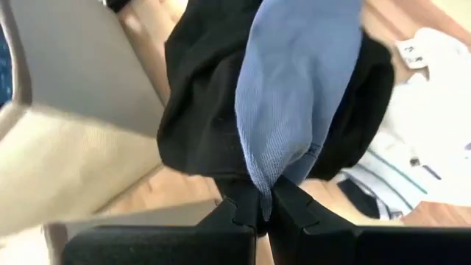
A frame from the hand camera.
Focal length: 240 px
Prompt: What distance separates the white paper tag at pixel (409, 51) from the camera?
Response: That's 25.0 cm.

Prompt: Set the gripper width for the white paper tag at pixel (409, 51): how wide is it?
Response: 2.0 cm or so.

